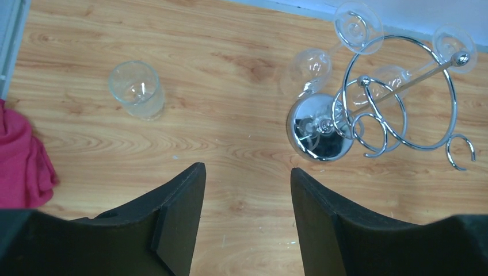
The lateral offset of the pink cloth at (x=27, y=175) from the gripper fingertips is 34.0 centimetres to the left.
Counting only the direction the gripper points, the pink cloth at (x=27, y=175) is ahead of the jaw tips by 11.3 centimetres.
